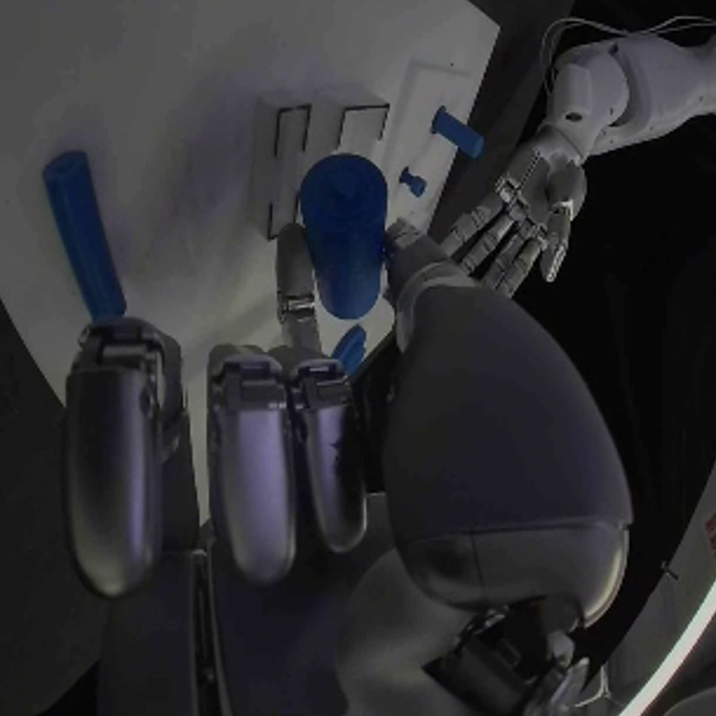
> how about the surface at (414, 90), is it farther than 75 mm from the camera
Yes.
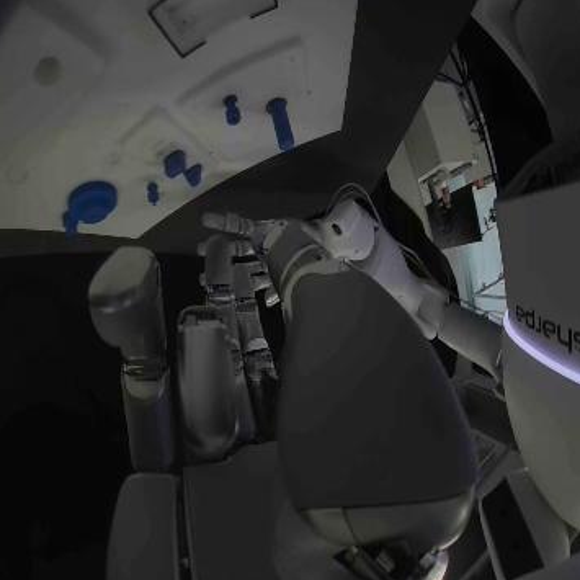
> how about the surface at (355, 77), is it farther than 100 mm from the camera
Yes.
